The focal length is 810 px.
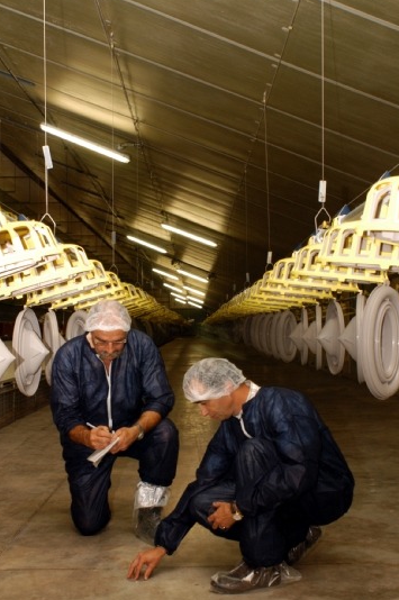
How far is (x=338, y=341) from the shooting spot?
30.5 feet

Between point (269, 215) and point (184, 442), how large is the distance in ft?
20.3

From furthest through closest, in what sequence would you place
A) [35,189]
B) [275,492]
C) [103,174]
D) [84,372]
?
[35,189], [103,174], [84,372], [275,492]

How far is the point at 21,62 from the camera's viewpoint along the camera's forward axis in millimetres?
8510

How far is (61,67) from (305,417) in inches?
235

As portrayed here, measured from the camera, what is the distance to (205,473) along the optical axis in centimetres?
365

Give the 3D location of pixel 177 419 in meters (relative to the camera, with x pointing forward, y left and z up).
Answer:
(9.32, 0.26, -1.38)

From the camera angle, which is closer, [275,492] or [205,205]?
[275,492]

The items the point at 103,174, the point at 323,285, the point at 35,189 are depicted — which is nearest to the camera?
the point at 323,285

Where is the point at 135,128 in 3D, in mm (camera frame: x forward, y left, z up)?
(10060, 786, 2101)

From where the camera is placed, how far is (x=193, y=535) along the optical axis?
4.27m

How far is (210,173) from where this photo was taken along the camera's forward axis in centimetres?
1138

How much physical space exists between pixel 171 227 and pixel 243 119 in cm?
764

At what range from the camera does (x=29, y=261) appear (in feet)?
15.8

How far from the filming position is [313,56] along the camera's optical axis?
6.17 m

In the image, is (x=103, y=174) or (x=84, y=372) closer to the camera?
(x=84, y=372)

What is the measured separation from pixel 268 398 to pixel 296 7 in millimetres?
3102

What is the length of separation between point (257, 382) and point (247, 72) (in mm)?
9061

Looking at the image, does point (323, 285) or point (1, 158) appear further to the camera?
point (1, 158)

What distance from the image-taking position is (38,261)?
4.95 metres

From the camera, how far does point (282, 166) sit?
32.1 ft

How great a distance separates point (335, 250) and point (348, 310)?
10811mm

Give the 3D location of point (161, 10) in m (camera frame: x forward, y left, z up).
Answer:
(6.08, 0.28, 2.14)
